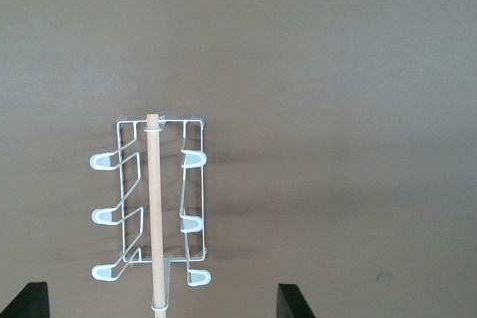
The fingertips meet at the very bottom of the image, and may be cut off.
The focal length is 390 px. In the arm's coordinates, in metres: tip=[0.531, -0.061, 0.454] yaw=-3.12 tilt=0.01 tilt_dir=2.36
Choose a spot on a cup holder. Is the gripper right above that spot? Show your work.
Cup holder: pixel (154, 216)
Where the gripper would land: (178, 171)
Error right in the picture ≈ -0.026 m
Error up in the picture ≈ -0.029 m
Picture right, in the arm's axes = (cos(yaw), sin(yaw)) = (cos(-3.12), sin(-3.12)) = (-1.000, -0.022)
Picture up, in the arm's axes = (-sin(yaw), cos(yaw)) = (0.022, -1.000)
Move = error right × picture right + error up × picture up = -0.026 × (-1.000, -0.022) + (-0.029) × (0.022, -1.000) = (0.025, 0.030) m
Target = tip + move = (0.531, -0.061) + (0.025, 0.030) = (0.556, -0.031) m
Distance to move = √(0.025² + 0.030²) = 0.039 m
Lined up (within 0.02 m)? 0.039 ≥ 0.02, so no
